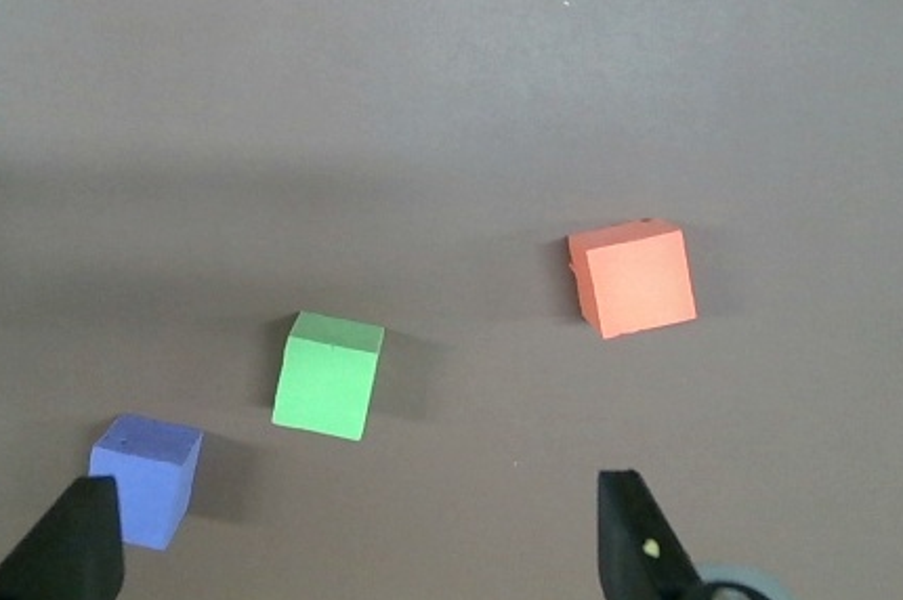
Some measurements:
Operator: How far is the blue block at (150, 456) laterally from where the fingertips are?
Robot: It comes to 6.2 in left.
Operator: Gripper needs to go left or right to reach the orange cube at (631, 267)?
Robot: Right, that's it.
Operator: Determine the left-right offset of the green cube at (328, 374) from the fingertips.
Robot: 1.6 in left, approximately.
Operator: In the approach direction, what's the distance between the fingertips and the orange cube at (631, 267)?
Robot: 13.4 in from the fingertips.
Operator: How far does the TCP still need to travel forward to reach the level of the blue block at (150, 456)?
Robot: 13.8 in or so.
Operator: Along the gripper's forward direction, how far do the fingertips have left to the green cube at (328, 374)?
Robot: Approx. 13.5 in.
